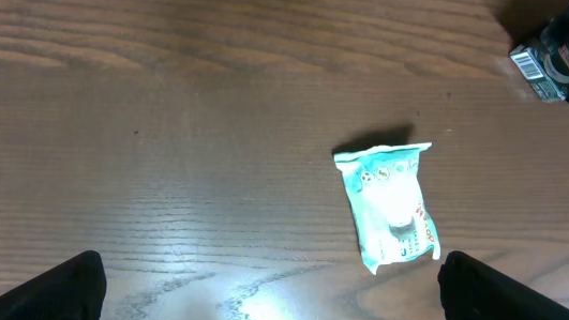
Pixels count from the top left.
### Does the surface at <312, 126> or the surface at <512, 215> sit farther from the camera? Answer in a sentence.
The surface at <512, 215> sits farther back.

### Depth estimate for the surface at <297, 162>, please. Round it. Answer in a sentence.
That's 32 cm.

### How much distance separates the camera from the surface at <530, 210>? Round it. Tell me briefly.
Depth: 38 cm.

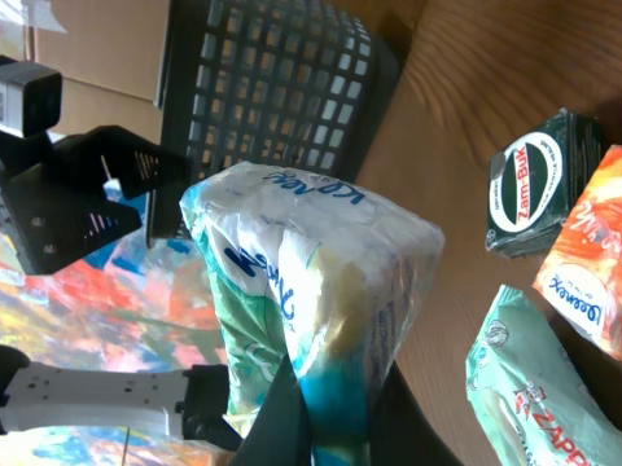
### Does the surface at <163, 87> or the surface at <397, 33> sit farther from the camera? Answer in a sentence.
The surface at <397, 33> sits farther back.

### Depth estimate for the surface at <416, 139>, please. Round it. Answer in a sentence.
That's 44 cm.

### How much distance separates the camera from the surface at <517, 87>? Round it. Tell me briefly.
Depth: 29 cm.

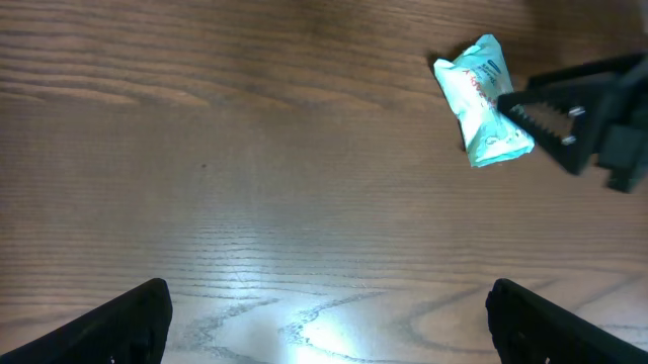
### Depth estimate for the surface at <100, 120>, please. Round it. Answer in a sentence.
That's 28 cm.

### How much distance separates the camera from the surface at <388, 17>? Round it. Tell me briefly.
Depth: 32 cm.

